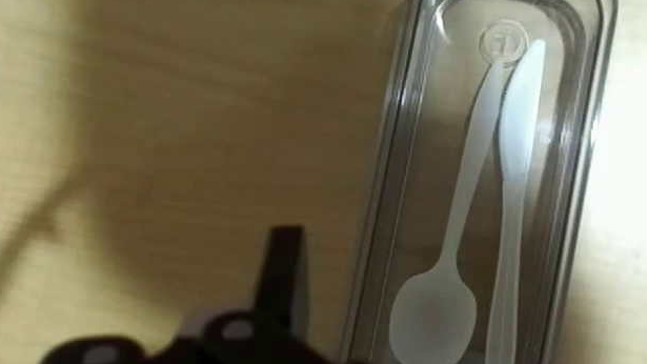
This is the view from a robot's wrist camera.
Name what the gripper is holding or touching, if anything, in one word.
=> Nothing
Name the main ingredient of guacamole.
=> Avocado
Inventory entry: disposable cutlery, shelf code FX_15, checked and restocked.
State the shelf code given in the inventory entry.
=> FX_15
how far away is the container at pixel (426,202) from the camera in this shot
Measure in centimetres. Digits only.
=> 34.7
what depth is the spoon at pixel (431,320) at
Measure in centimetres. Digits only.
=> 33.4
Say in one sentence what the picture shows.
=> The picture shows a white plastic spoon and knife lying in a clear container on a wood-grain table, with part of a dark gripper in view.
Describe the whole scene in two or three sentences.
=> A clear plastic container holding a white plastic spoon and a white plastic knife sits on a light wood-grain surface. A dark, blurry gripper is visible at the bottom left, and a shadow falls across the surface.
